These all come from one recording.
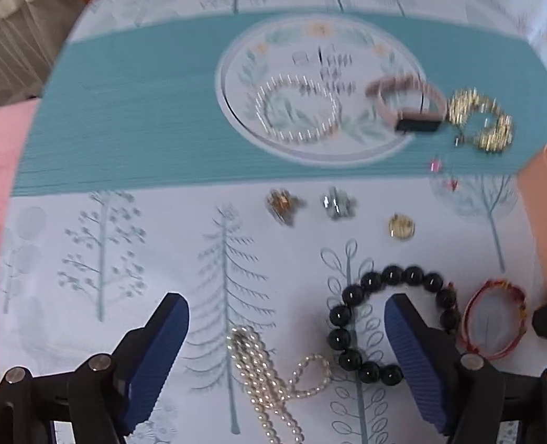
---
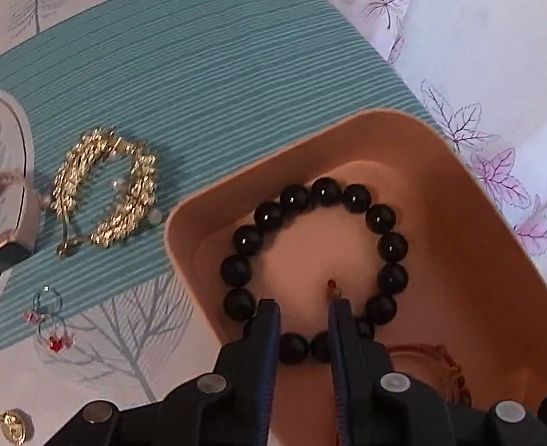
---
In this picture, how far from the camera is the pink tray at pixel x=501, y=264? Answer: about 15.8 cm
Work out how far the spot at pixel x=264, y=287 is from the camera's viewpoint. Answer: about 18.0 cm
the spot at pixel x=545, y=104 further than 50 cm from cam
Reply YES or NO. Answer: NO
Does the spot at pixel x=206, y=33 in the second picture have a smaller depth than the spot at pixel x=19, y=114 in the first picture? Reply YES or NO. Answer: YES
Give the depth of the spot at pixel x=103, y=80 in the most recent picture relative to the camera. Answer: about 22.4 cm
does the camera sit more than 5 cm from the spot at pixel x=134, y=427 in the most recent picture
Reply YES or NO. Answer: YES
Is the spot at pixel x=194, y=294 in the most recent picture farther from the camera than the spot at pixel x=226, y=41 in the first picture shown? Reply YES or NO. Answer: NO
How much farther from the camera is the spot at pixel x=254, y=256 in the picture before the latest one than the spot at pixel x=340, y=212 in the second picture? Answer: 3.2 cm
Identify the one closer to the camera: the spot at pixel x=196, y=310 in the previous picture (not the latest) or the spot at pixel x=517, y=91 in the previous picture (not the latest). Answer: the spot at pixel x=196, y=310 in the previous picture (not the latest)
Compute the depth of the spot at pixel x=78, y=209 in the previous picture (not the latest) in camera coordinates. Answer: about 24.2 cm
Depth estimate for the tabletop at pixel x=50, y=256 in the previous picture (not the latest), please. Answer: about 22.8 cm
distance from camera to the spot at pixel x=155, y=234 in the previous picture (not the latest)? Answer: about 23.2 cm
